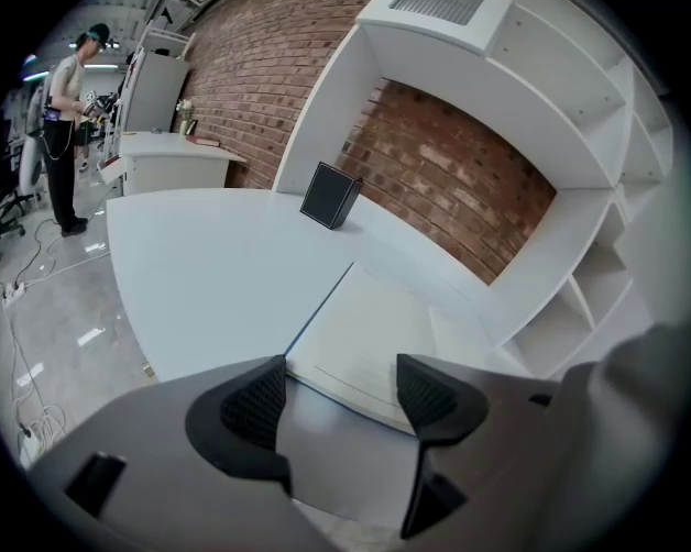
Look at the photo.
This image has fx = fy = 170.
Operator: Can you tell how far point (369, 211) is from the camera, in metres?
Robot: Somewhere near 0.540 m.
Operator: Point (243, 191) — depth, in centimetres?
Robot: Looks like 30.6 cm.
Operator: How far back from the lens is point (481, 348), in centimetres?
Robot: It's roughly 27.8 cm from the lens.
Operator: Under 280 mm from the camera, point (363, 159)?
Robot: Nope
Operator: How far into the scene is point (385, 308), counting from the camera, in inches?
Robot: 8.8 in, roughly.
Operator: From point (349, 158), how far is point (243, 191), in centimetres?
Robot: I get 44.9 cm.
